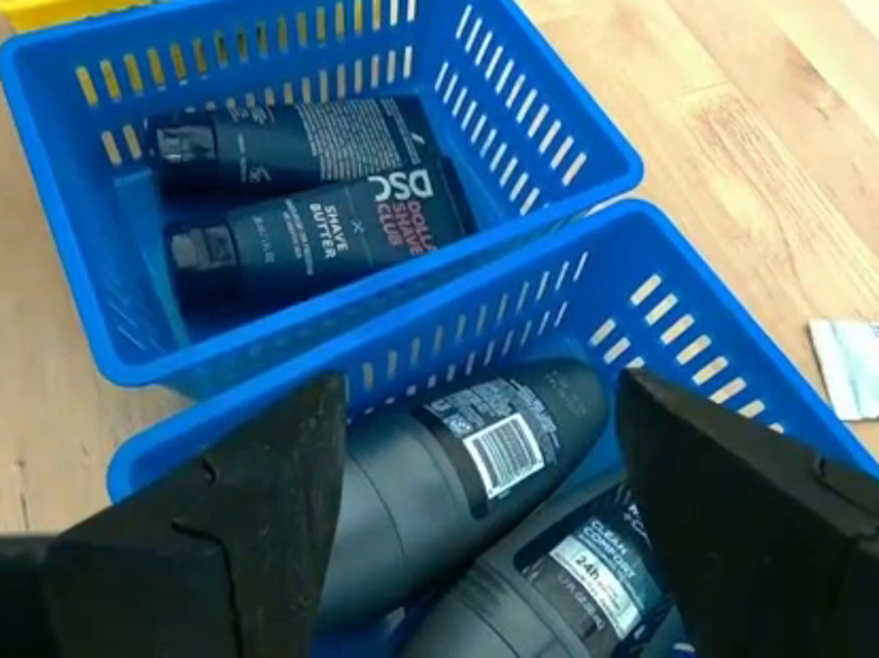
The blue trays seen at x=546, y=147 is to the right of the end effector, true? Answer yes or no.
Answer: yes
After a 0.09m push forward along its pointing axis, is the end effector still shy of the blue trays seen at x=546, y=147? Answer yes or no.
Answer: yes
